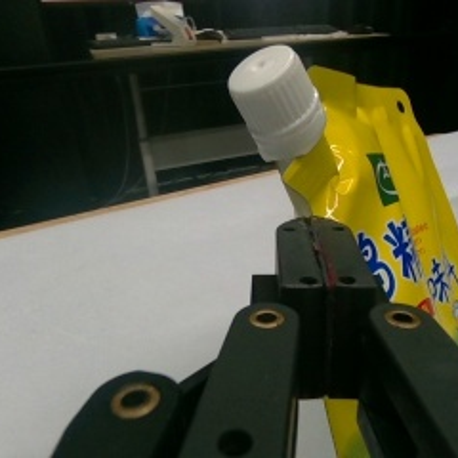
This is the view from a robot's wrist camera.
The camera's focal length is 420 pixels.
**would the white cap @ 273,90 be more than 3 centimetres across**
no

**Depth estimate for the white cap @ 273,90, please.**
approx. 4.1 inches

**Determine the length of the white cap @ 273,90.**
approx. 1.3 inches

